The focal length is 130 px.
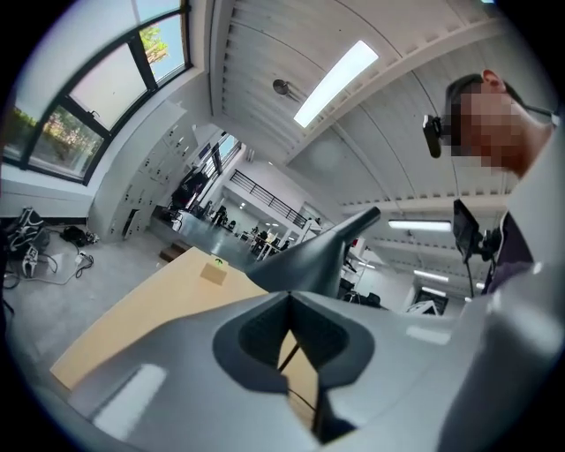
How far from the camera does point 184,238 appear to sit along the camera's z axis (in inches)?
90.84

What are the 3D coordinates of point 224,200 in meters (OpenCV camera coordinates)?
(-2.404, -1.017, 4.940)

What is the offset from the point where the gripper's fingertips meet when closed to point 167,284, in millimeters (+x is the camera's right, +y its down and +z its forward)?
(-425, 153, 246)

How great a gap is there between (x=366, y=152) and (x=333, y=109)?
2.560 feet

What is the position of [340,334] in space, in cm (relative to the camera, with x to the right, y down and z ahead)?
(3.2, 6.3, 6.2)

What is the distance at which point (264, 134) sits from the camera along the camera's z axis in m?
2.385

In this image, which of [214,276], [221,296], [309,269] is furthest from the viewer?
[214,276]

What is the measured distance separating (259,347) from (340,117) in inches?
82.89

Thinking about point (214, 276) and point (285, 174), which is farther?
point (285, 174)

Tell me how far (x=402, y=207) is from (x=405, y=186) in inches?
15.30

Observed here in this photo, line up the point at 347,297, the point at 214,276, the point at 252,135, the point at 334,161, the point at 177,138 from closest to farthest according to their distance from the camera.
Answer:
1. the point at 214,276
2. the point at 177,138
3. the point at 347,297
4. the point at 334,161
5. the point at 252,135

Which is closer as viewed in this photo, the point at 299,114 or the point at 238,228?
the point at 299,114

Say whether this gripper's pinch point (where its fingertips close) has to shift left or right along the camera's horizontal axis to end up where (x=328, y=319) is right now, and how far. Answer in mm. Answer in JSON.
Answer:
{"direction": "right", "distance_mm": 18}

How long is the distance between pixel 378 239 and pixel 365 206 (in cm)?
183.4

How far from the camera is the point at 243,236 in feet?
16.870

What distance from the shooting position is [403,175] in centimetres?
153.2

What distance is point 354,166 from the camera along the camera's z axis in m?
2.001

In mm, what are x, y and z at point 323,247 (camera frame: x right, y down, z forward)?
(62, 34, 210)

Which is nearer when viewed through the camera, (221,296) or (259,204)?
(221,296)

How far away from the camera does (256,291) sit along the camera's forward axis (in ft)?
2.599

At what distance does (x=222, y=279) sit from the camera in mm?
619

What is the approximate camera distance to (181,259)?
58.1cm

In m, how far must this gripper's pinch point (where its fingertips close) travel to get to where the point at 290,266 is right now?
0.082

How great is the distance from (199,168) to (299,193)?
347.6 centimetres

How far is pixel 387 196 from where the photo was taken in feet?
7.007

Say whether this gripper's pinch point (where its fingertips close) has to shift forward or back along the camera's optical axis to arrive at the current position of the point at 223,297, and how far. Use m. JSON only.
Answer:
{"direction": "forward", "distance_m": 0.422}

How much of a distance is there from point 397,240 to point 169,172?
5345 millimetres
